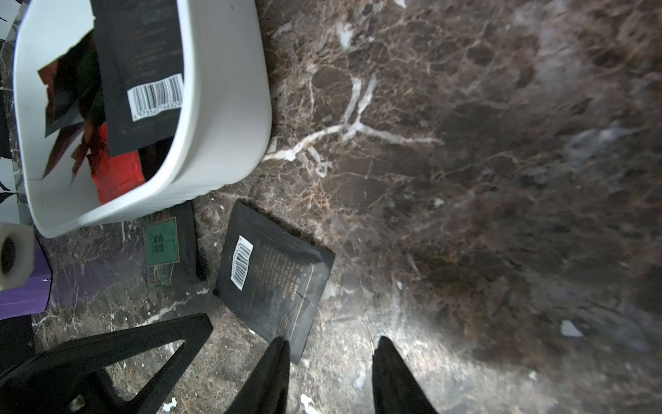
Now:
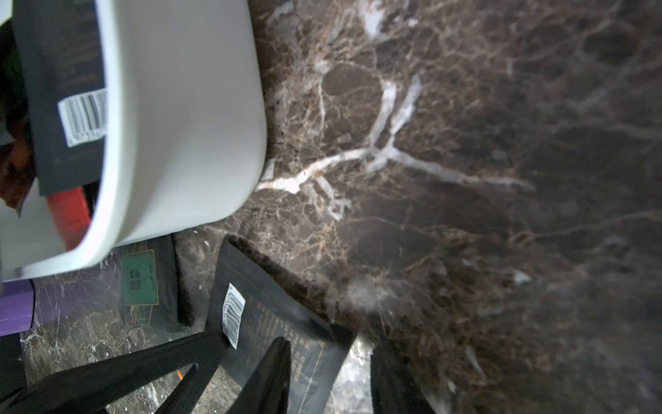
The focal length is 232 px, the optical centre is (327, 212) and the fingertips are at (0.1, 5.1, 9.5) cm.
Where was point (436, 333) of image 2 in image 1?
[389, 248]
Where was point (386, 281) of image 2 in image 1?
[356, 217]
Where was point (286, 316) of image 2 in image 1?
[286, 251]
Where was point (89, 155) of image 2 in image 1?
[147, 126]
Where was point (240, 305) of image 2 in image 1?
[248, 250]
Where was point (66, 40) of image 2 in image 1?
[136, 48]
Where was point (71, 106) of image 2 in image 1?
[137, 92]
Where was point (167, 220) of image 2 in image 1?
[206, 169]
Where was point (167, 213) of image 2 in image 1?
[207, 163]
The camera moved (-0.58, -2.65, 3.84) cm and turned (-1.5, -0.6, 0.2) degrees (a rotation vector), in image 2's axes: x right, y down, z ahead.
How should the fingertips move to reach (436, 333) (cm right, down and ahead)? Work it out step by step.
Match in image 1: (389, 248)
Lens distortion: small
Corrected for the turn = (389, 248) rotated by (1.5, 0.6, -0.2) degrees = (391, 242)
Shift in y = 242 - 333 = -91 px
Pixels from centre = 242 - 212 = 30 px
Depth = (focal length * move down - pixels from centre * move ahead) / shift = (232 * (-2.65) - 30 * 3.84) / (-91) = (-614.8 - 115.2) / (-91) = -730 / (-91) = 8.0 cm
Right of the camera ~ 3.8 cm
Down from the camera ~ 3.9 cm
From the fingertips = (right, down, depth) - fingertips = (3.8, 3.9, 8.0) - (0.1, 5.1, 9.5) = (3.7, -1.2, -1.5) cm
Between the fingers? maybe
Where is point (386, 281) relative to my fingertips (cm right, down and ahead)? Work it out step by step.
Match in image 1: (356, 217)
Lens distortion: small
Corrected for the turn = (356, 217) rotated by (1.5, 0.6, -0.2) degrees = (358, 211)
Shift in y = 211 - 281 = -70 px
Pixels from centre = 211 - 212 = -1 px
Depth = (focal length * move down - pixels from centre * move ahead) / shift = (232 * (-2.65) - (-1) * 3.84) / (-70) = (-614.8 - (-3.84)) / (-70) = -610.96 / (-70) = 8.7 cm
Right of the camera ~ 2.2 cm
Down from the camera ~ 2.4 cm
From the fingertips = (right, down, depth) - fingertips = (2.2, 2.4, 8.7) - (0.1, 5.1, 9.5) = (2.1, -2.7, -0.8) cm
Between the fingers? no
